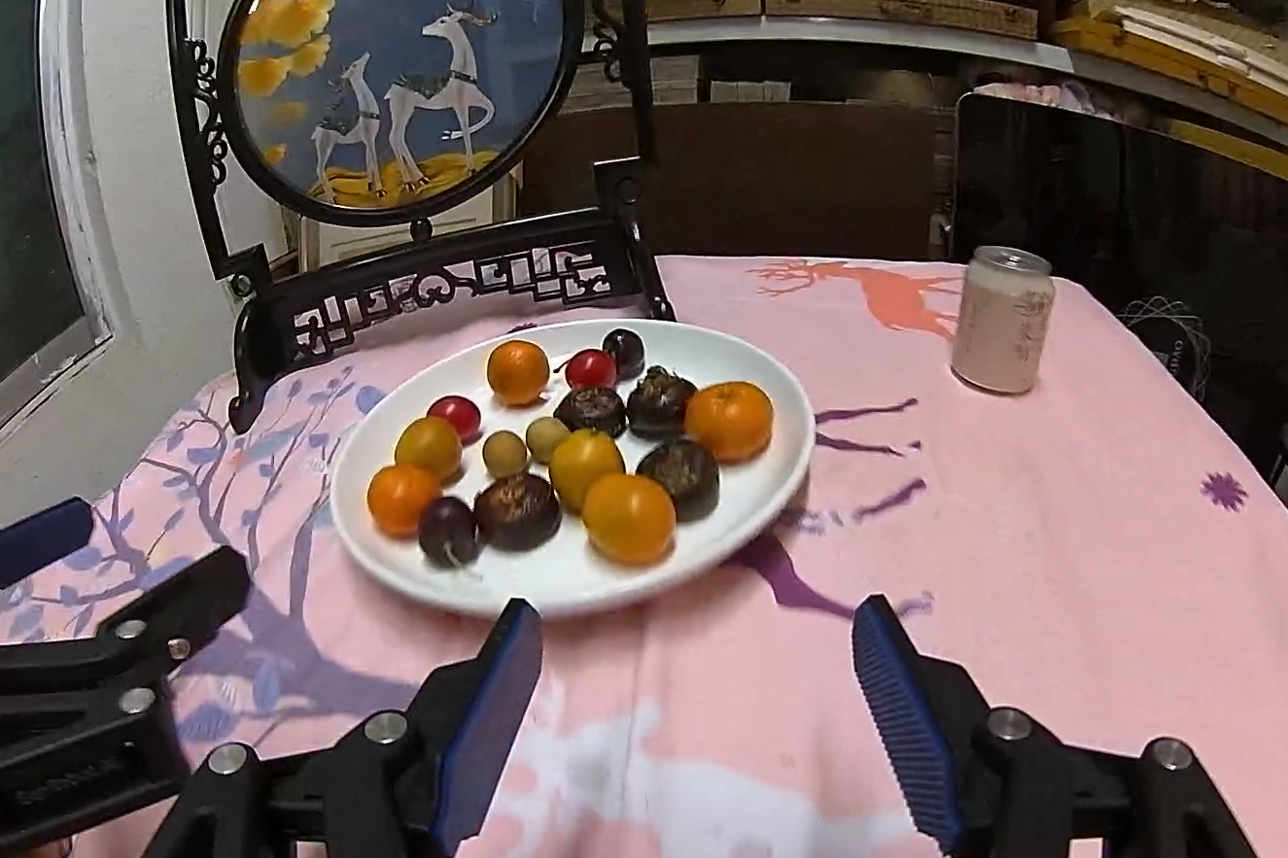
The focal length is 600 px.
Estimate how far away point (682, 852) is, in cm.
16.0
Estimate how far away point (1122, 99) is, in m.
0.854
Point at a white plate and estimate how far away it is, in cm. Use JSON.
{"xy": [544, 568], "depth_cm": 25.4}
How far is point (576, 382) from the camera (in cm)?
36.1
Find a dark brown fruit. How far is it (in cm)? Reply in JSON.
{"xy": [685, 467], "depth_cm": 27.2}
